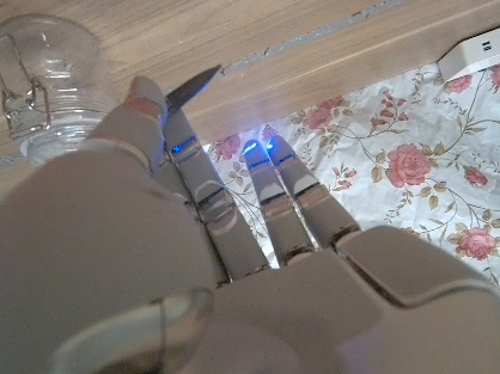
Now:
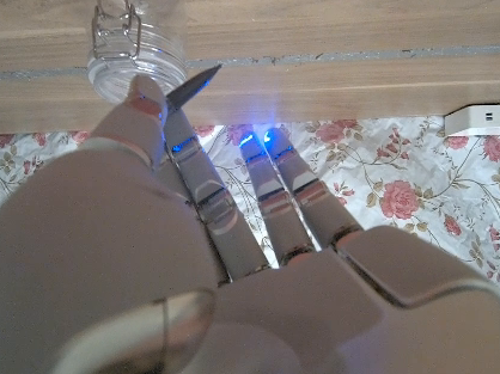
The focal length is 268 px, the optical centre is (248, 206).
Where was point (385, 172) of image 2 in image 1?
[385, 141]
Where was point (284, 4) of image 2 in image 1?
[202, 16]
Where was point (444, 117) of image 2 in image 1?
[437, 63]
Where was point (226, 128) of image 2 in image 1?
[214, 145]
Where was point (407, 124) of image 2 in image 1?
[398, 83]
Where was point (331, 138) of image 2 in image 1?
[320, 122]
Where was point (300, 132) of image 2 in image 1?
[287, 126]
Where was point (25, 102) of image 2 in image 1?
[21, 181]
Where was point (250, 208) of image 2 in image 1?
[254, 217]
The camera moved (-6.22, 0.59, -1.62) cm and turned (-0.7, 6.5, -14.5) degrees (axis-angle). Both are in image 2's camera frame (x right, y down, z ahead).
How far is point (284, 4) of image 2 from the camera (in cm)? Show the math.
In image 1: (202, 16)
Lens distortion: small, but non-square pixels can throw off triangulation
Depth by eye ≈ 25.8 cm
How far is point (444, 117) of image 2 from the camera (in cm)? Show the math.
In image 1: (437, 63)
Lens distortion: small, but non-square pixels can throw off triangulation
Depth by eye ≈ 61.0 cm
